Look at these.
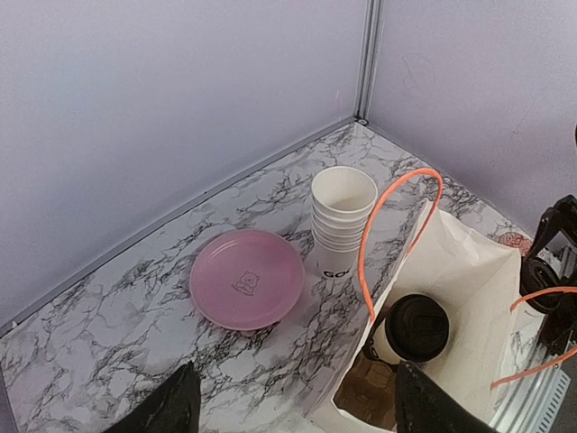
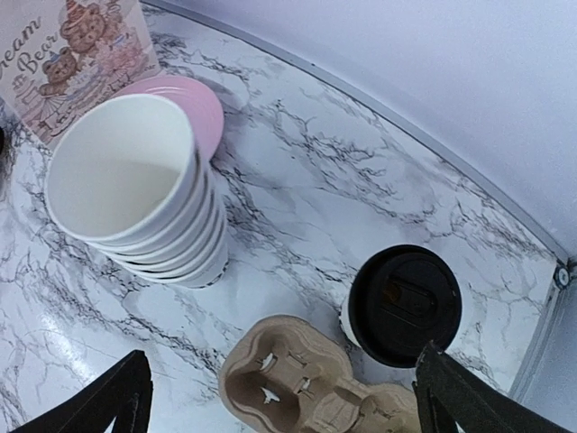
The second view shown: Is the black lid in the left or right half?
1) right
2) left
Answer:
1)
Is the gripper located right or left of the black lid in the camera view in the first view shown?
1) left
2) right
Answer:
1)
